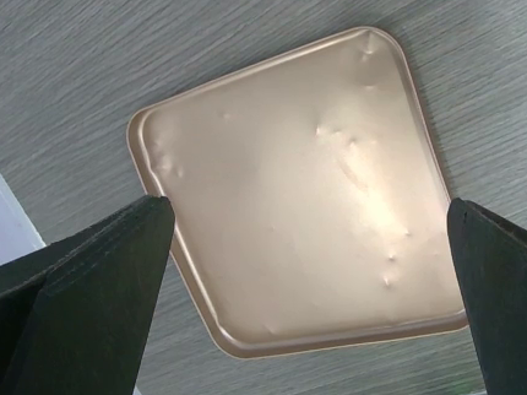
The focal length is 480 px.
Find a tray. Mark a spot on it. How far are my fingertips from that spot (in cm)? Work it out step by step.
Where the fingertips would meet: pixel (308, 205), depth ~ 14.9 cm
Tray: pixel (295, 167), depth ~ 29.2 cm
Ahead = object depth - fingertip depth = 29.2 - 14.9 = 14.3 cm
Right of the fingertips ~ -1.1 cm
Down from the fingertips ~ -0.5 cm
Distance = sqrt(ahead**2 + right**2 + down**2) = sqrt(14.3**2 + (-1.1)**2 + (-0.5)**2) = 14.4 cm
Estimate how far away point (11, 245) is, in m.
0.39
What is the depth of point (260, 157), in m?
0.30
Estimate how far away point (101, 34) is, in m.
0.31
